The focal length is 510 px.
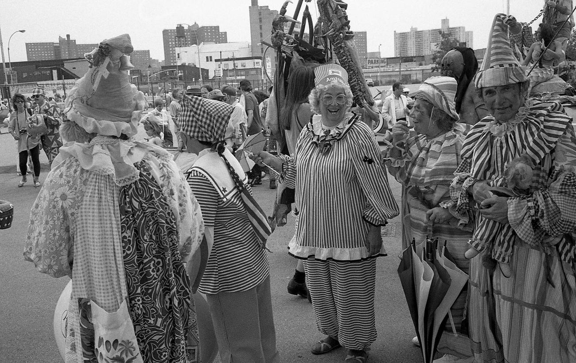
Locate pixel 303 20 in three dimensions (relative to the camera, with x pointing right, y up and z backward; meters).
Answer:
(0.15, 1.62, -5.09)

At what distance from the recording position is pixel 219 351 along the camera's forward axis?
3.02m

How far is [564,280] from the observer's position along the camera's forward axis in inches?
97.8

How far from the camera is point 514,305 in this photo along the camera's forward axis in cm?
261

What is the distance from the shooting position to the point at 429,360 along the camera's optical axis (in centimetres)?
300

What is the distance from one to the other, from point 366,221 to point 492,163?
3.09ft

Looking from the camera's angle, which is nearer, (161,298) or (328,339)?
(161,298)

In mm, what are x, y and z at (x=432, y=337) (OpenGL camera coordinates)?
(853, -919, -2990)

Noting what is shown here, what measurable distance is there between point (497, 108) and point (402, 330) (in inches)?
82.1

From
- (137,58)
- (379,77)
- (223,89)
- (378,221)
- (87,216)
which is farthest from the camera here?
(137,58)

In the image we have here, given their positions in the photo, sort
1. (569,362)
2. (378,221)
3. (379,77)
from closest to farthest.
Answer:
(569,362) → (378,221) → (379,77)

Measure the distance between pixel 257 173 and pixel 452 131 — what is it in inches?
206

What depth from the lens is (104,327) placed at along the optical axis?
2096 mm

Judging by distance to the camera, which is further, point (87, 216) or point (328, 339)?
point (328, 339)

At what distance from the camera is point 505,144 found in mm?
2625

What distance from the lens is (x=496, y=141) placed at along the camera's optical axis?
268 cm

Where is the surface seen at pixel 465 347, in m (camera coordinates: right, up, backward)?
(1.09, -1.02, -3.12)

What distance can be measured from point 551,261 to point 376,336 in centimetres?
150

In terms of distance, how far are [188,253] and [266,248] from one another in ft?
2.40

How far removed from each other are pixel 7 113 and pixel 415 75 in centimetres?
3588

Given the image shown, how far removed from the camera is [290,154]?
4.79 metres

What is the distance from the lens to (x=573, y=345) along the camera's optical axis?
8.16 feet

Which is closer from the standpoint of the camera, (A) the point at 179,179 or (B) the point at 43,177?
(A) the point at 179,179
